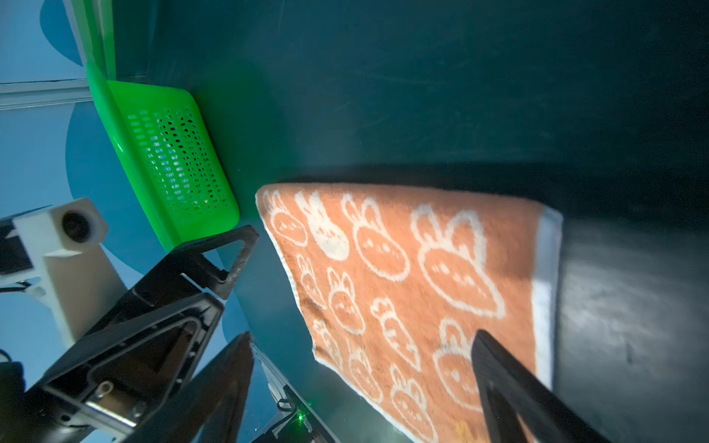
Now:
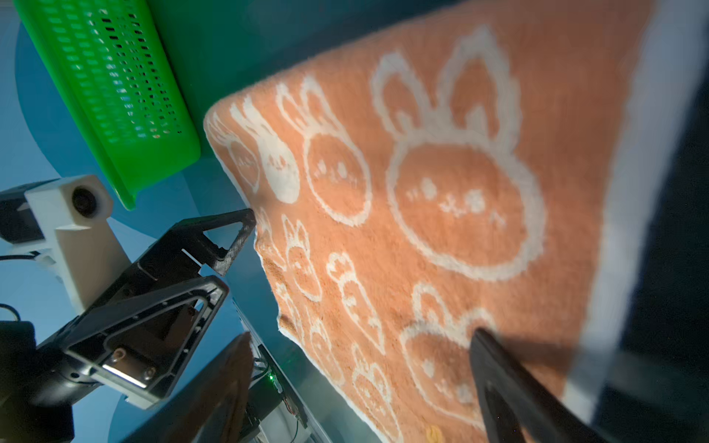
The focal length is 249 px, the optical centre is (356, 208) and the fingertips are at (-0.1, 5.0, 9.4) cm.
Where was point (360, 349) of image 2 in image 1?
[399, 369]
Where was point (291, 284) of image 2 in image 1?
[331, 320]
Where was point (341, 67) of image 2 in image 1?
[394, 200]
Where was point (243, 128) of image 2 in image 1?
[299, 207]
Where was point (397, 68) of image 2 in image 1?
[427, 213]
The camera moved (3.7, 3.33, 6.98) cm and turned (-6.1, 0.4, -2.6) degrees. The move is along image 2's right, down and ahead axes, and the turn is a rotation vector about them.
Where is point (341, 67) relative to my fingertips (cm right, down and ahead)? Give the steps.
Match in image 1: (394, 200)
Lens distortion: small
Corrected for the turn = (394, 200) rotated by (6.1, -0.4, 2.6) degrees = (393, 175)
Shift in y = 175 - 67 = 108 px
Pixels from centre = 175 - 208 = -33 px
Depth = (focal length × move down - pixels from centre × move ahead) / shift = (249 × 3.33 - (-33) × 6.98) / 108 = (829.17 - (-230.34)) / 108 = 1059.51 / 108 = 9.8 cm
Right of the camera ≈ -0.6 cm
Down from the camera ≈ -5.2 cm
Offset = (right, down, depth) - fingertips = (-0.6, -5.2, 9.8) - (-0.1, 5.0, 9.4) = (-0.5, -10.2, 0.4) cm
Between the fingers? no
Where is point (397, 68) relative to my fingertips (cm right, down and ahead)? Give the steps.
Match in image 1: (427, 213)
Lens distortion: small
Corrected for the turn = (427, 213) rotated by (6.1, -0.4, 2.6) degrees = (426, 190)
Shift in y = 190 - 68 = 122 px
Pixels from centre = 190 - 208 = -18 px
Depth = (focal length × move down - pixels from centre × move ahead) / shift = (249 × 3.33 - (-18) × 6.98) / 122 = (829.17 - (-125.64)) / 122 = 954.81 / 122 = 7.8 cm
Right of the camera ≈ 1.3 cm
Down from the camera ≈ -4.1 cm
Offset = (right, down, depth) - fingertips = (1.3, -4.1, 7.8) - (-0.1, 5.0, 9.4) = (1.4, -9.1, -1.6) cm
Between the fingers? no
